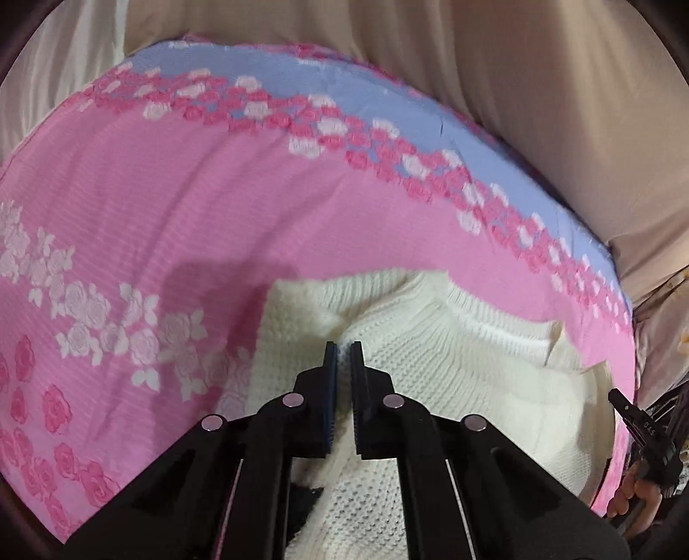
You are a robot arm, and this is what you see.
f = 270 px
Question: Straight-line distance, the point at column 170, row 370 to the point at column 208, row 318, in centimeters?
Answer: roughly 4.2 cm

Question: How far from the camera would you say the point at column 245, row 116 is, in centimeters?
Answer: roughly 23.4 cm

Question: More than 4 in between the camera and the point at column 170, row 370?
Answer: yes

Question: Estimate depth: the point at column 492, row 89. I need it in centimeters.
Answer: roughly 34.0 cm

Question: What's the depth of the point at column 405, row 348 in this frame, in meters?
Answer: roughly 0.157 m

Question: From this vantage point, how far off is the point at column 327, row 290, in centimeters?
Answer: roughly 16.9 cm

